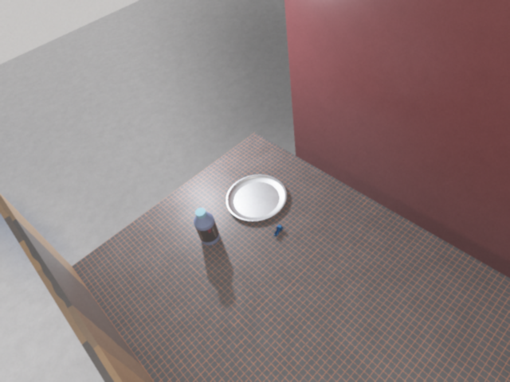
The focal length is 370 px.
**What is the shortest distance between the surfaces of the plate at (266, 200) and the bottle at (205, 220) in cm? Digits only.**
7.0

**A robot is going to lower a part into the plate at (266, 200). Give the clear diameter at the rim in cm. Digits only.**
19.2

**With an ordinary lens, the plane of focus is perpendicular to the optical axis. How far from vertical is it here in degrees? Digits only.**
48

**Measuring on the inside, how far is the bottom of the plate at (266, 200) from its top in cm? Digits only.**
1.2

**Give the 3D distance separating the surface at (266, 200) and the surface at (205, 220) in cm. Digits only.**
24.3

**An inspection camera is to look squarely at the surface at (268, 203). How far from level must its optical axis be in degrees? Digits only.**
90

